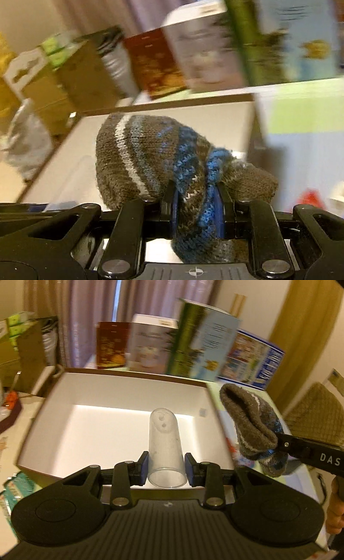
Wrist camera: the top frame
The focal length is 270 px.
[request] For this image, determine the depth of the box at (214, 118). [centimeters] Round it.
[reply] 39 cm
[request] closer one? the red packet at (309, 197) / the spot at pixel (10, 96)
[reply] The red packet at (309, 197)
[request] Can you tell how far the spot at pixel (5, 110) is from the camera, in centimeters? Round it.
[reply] 136 cm
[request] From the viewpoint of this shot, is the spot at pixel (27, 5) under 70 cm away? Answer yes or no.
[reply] No
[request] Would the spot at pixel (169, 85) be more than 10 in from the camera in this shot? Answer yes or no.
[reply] Yes
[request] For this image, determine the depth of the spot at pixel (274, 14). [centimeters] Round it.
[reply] 44 cm
